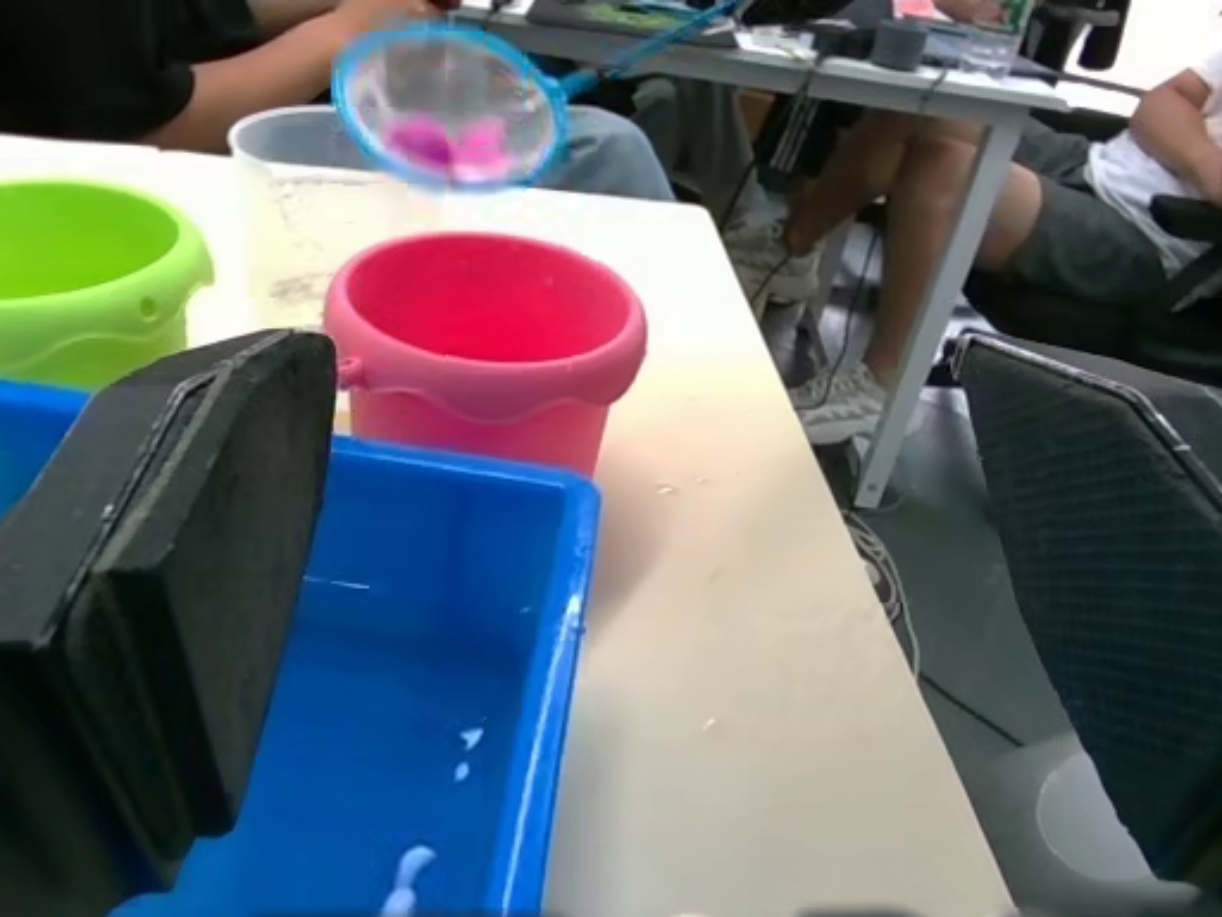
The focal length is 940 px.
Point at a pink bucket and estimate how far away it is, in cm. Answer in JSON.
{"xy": [484, 341], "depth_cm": 38.0}
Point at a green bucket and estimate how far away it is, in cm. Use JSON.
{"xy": [117, 256], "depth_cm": 37.5}
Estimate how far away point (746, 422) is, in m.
0.47
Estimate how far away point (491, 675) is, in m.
0.28
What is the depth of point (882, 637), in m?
0.35
